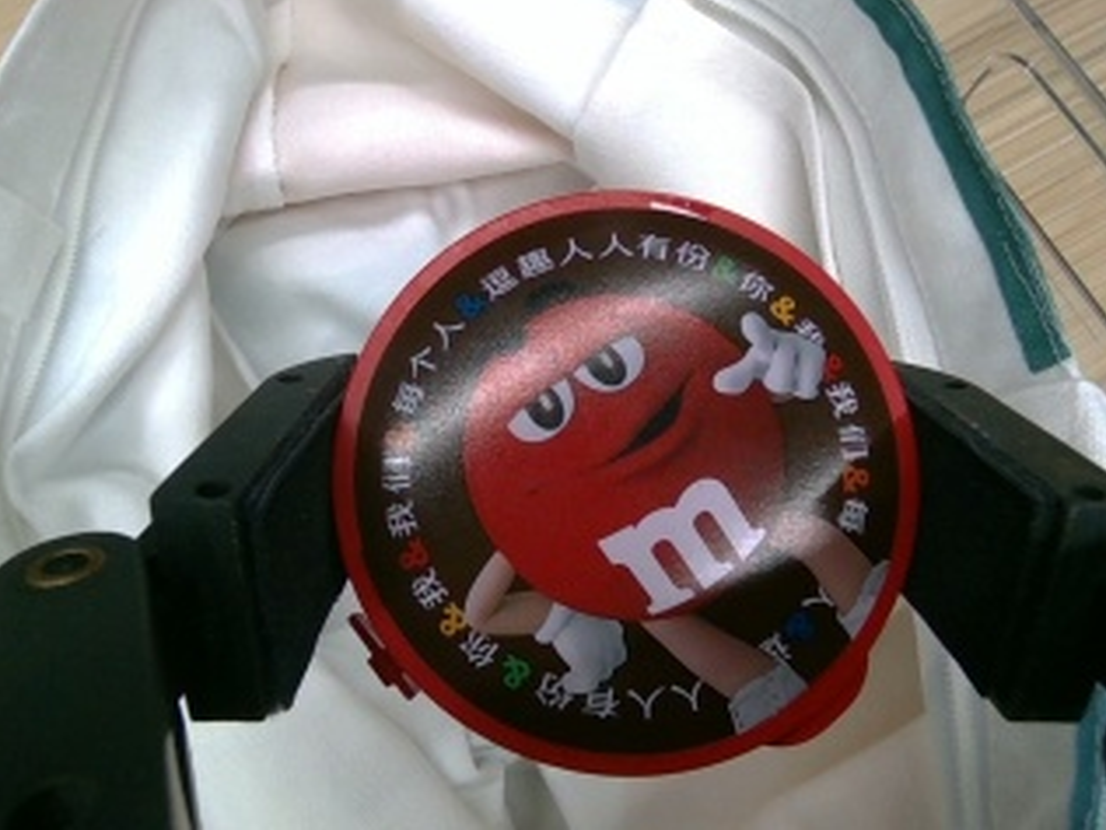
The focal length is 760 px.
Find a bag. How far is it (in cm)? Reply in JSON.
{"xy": [232, 152], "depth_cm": 21.0}
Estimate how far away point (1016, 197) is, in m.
0.26
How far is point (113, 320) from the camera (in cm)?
18.4
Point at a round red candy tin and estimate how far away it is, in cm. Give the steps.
Location: (628, 492)
Edges: (337, 483), (915, 483)
Size in pixels = 915 - 337 = 578 px
Real size ≈ 6.4 cm
Distance = focal length × real size / size in pixels = 760 × 6.4 / 578 = 8.4 cm
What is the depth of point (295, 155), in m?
0.22
